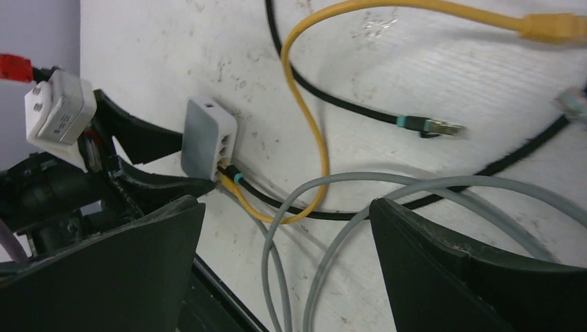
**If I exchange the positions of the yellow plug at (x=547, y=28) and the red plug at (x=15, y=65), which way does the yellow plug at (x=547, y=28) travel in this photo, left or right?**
Left.

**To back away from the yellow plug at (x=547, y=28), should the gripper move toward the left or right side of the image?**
Left.

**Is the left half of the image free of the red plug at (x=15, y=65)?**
No.

